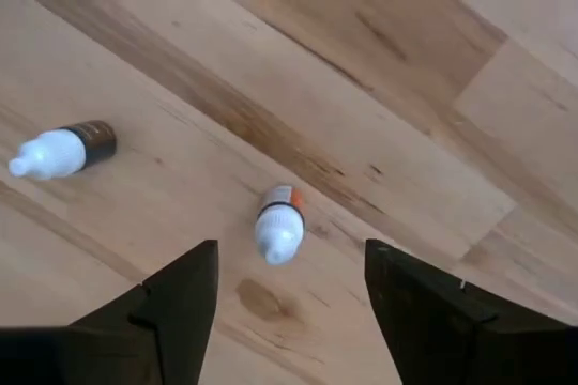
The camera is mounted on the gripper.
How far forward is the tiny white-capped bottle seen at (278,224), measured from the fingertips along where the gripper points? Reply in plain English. In the pointing direction, the distance still to close between the jaws and the tiny white-capped bottle seen at (278,224) is 1.4 centimeters.
